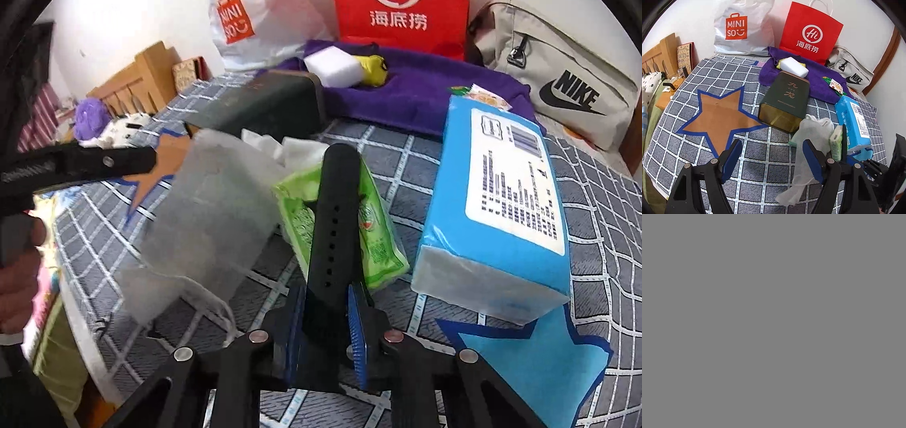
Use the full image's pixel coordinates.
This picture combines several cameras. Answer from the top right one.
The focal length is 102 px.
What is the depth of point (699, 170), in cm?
5.8
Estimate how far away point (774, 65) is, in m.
0.29
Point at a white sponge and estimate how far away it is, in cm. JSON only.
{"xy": [794, 67], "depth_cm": 27.2}
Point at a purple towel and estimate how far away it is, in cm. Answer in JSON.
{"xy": [822, 84], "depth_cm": 34.2}
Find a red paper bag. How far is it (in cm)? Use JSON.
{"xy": [810, 31], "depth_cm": 27.6}
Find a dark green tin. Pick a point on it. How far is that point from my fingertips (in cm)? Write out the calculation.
Where the fingertips would meet: pixel (772, 140), depth ≈ 13.1 cm
Dark green tin: pixel (787, 100), depth ≈ 17.0 cm
Forward = object depth − fingertip depth = 17.0 − 13.1 = 3.9 cm
Right of the fingertips ≈ 2.6 cm
Down from the fingertips ≈ -5.8 cm
Distance = √(forward² + right² + down²) = √(3.9² + 2.6² + (-5.8)²) = 7.5 cm
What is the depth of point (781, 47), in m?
0.36
